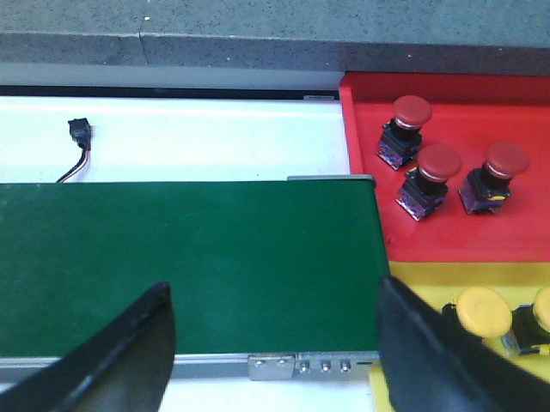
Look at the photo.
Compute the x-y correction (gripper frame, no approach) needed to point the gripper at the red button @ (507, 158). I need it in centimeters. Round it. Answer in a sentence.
The alignment correction needed for the red button @ (507, 158) in the gripper's frame is 20 centimeters right and 3 centimeters down.
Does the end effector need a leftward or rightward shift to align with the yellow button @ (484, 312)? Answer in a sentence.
In this image, the yellow button @ (484, 312) sits on the gripper's right.
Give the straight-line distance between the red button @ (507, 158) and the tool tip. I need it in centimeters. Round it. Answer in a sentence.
The separation between the fingertips and the red button @ (507, 158) measures 34 centimeters.
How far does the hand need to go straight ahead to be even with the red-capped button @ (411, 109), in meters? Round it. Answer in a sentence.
Projected onto the approach axis, the distance from the fingertips to the red-capped button @ (411, 109) comes to 0.32 meters.
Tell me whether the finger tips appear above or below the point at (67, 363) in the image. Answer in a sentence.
In the image, the finger tips are above the point at (67, 363).
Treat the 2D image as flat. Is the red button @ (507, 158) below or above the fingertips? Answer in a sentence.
The red button @ (507, 158) appears above the fingertips in the 2D image.
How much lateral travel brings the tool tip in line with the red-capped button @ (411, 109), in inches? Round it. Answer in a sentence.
Lining my fingers up with the red-capped button @ (411, 109) takes a sideways move of 5 inches right.
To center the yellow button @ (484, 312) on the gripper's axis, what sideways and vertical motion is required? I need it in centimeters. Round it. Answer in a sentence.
The sideways and vertical offset from the gripper's axis to the yellow button @ (484, 312) is 14 centimeters right and 11 centimeters down.
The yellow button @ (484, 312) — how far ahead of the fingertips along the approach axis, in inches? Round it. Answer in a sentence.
Along the gripper's pointing direction, the yellow button @ (484, 312) lies ahead of the fingertips by 6 inches.
